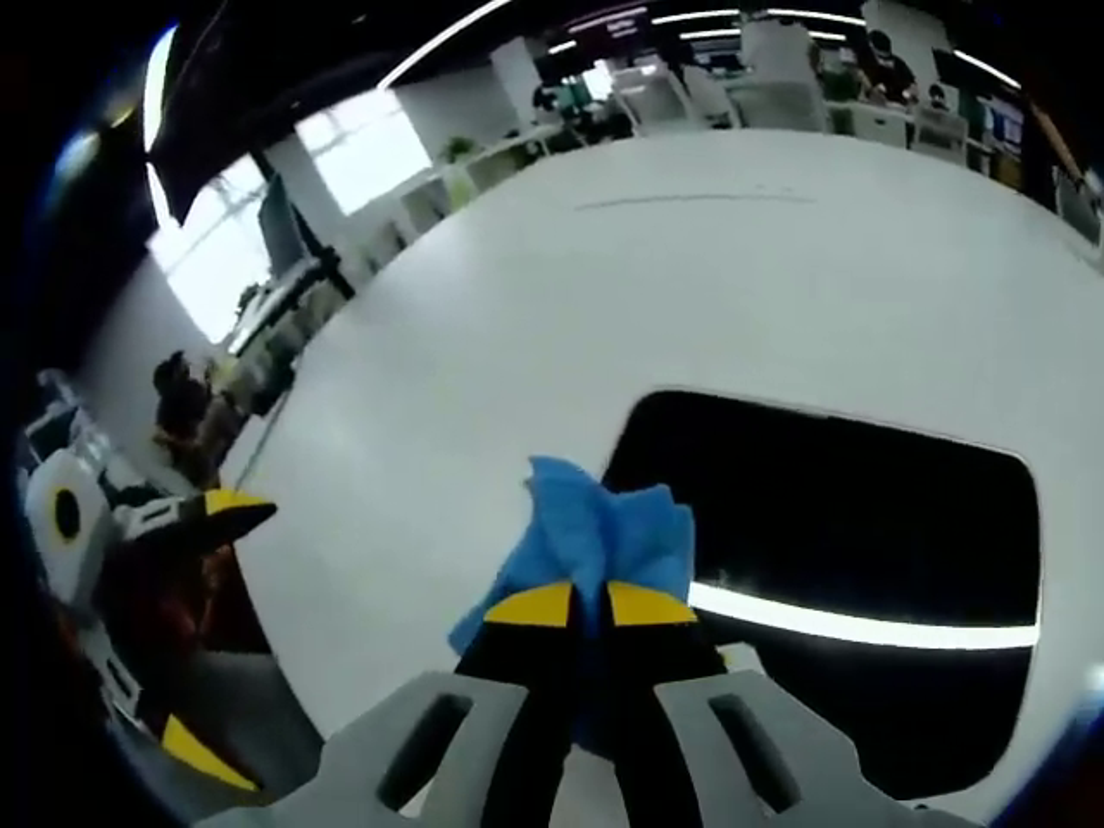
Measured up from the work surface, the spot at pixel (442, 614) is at 0.0 cm.
